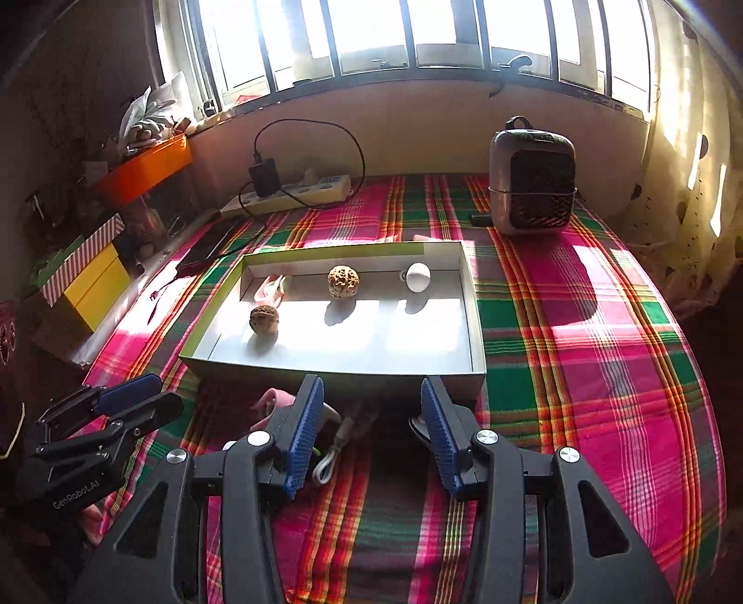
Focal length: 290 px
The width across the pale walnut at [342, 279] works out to 2.8cm.
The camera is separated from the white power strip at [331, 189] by 44.4cm.
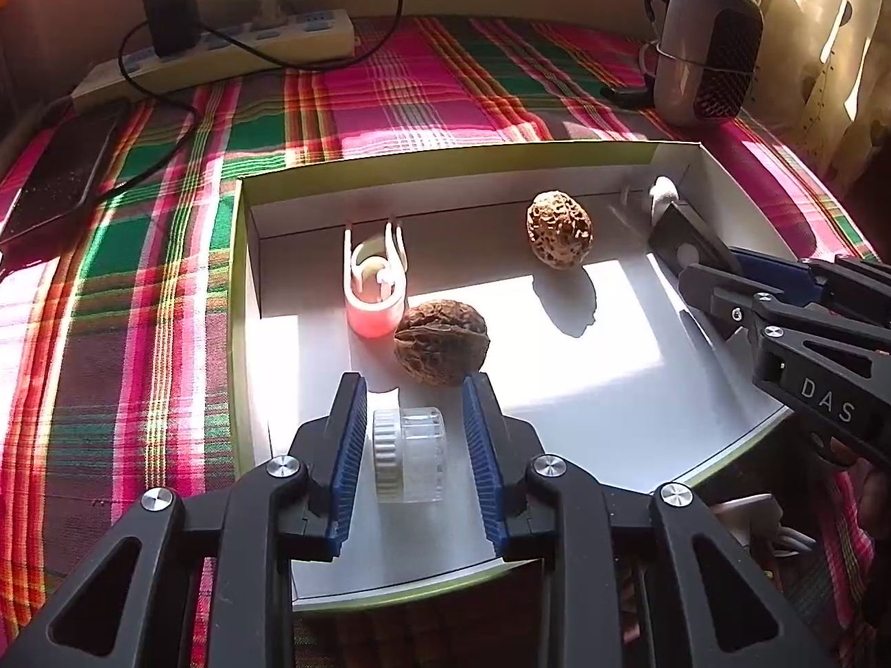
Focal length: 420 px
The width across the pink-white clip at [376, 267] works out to 2.1cm.
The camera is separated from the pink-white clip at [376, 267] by 15.0cm.
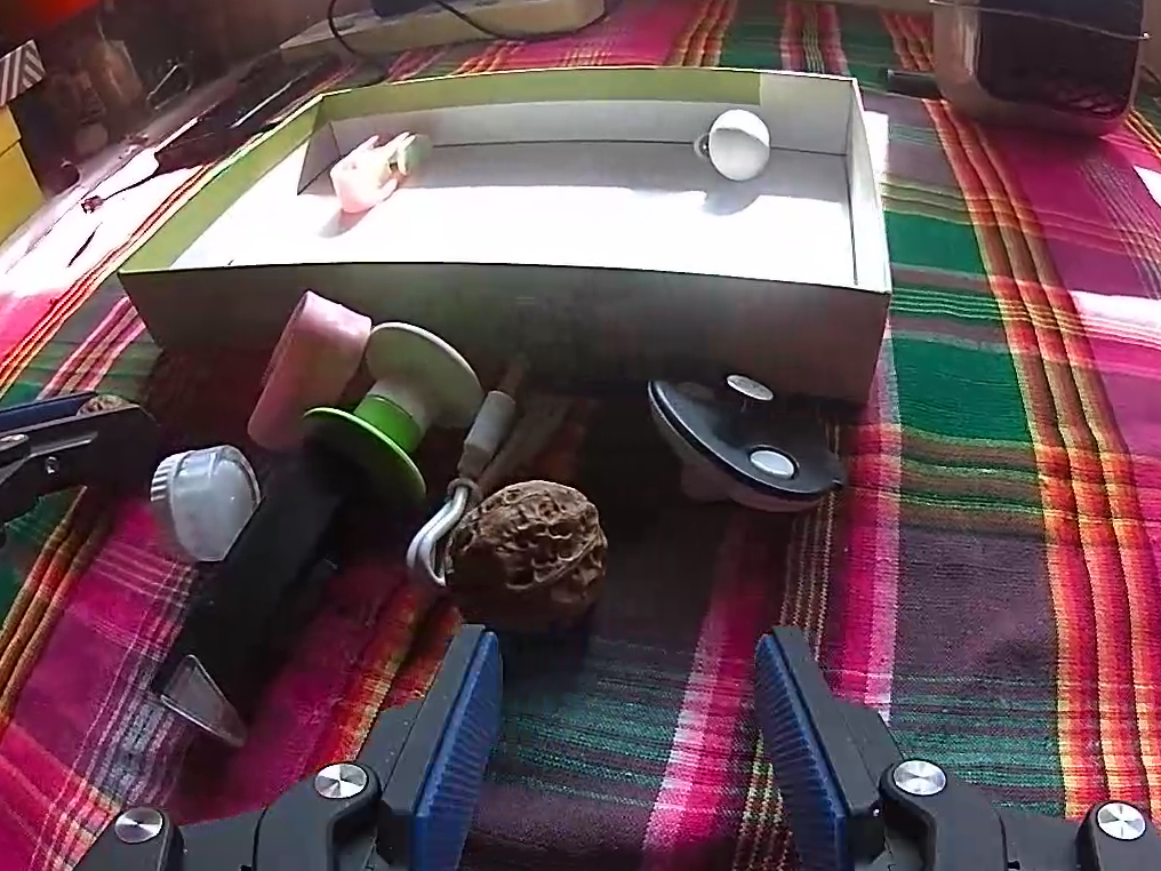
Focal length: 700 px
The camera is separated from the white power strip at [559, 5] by 40.6cm.
